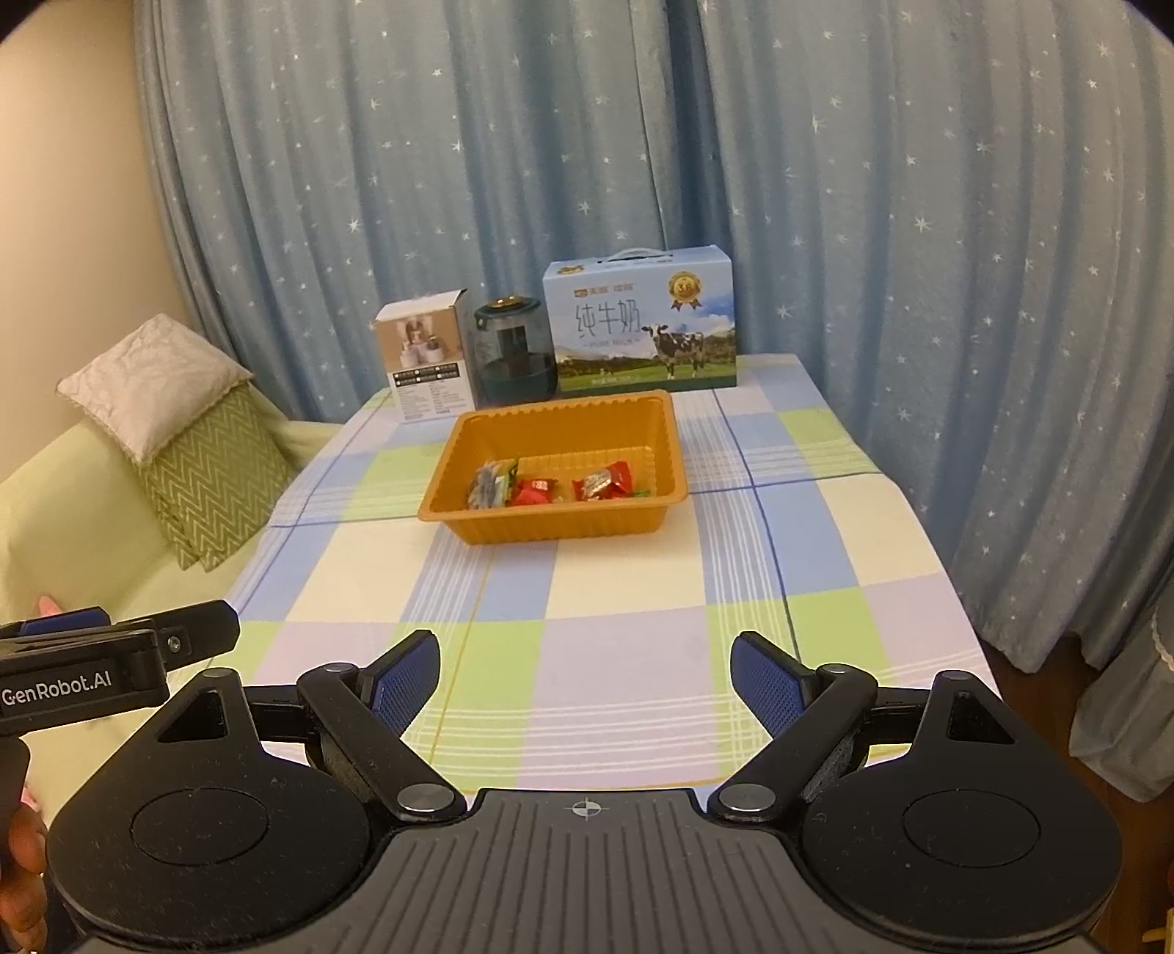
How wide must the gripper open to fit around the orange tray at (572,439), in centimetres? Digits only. 27.6
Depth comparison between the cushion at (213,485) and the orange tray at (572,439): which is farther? cushion
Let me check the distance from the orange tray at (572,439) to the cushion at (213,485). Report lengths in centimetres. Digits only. 106.5
